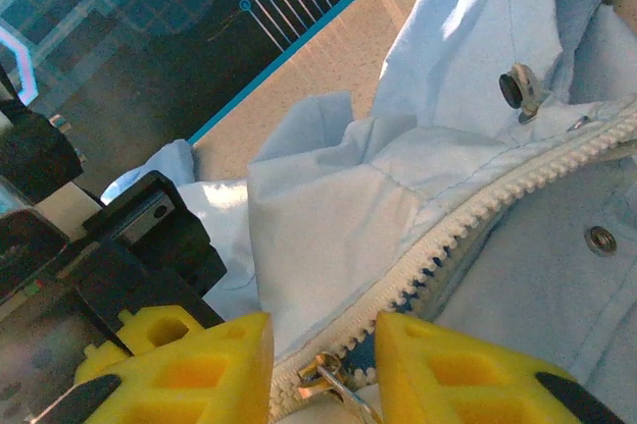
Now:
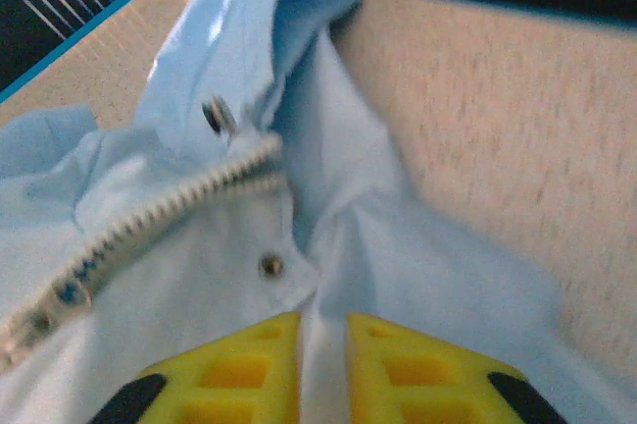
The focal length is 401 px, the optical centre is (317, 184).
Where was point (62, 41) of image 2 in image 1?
[281, 53]
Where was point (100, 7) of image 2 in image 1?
[313, 21]
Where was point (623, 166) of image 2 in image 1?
out of view
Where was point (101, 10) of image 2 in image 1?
[313, 24]
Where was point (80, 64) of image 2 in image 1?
[297, 72]
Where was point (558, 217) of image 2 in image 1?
out of view
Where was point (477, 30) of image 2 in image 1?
out of view
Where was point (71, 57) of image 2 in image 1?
[290, 66]
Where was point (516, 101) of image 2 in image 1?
out of view
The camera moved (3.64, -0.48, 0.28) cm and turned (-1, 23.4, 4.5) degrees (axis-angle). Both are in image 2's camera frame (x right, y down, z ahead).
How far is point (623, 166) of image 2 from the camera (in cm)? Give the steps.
In image 1: out of view, so can't triangulate
Depth by eye: about 17.7 cm
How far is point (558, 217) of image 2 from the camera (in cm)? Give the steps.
In image 1: out of view, so can't triangulate
Depth by eye: about 17.5 cm
